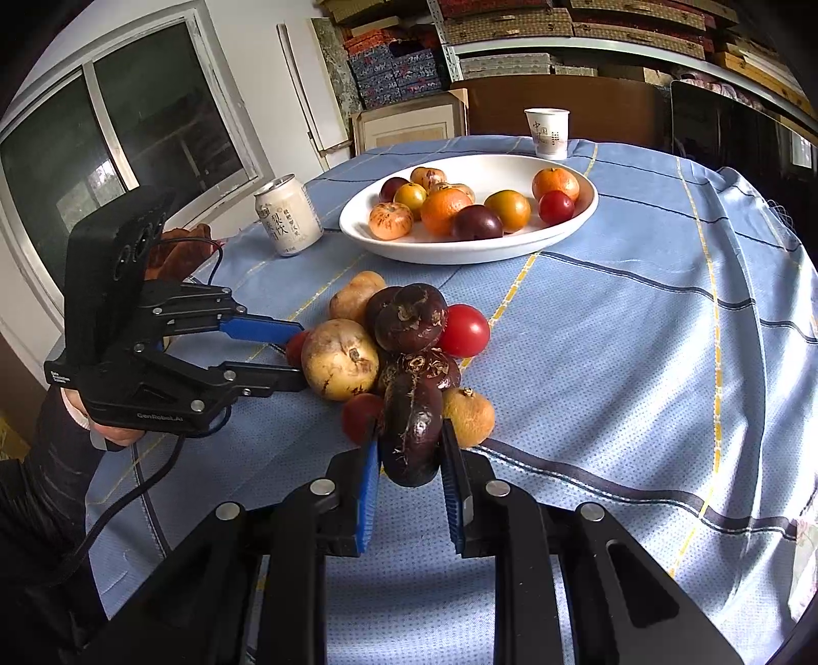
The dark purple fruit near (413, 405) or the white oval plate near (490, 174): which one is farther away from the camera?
white oval plate

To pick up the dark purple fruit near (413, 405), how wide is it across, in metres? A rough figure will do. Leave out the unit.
0.02

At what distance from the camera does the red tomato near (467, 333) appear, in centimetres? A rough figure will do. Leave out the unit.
17

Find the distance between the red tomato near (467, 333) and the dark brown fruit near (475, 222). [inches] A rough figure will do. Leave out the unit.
4

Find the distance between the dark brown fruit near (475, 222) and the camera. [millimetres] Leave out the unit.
216

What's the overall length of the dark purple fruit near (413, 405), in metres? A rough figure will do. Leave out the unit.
0.04

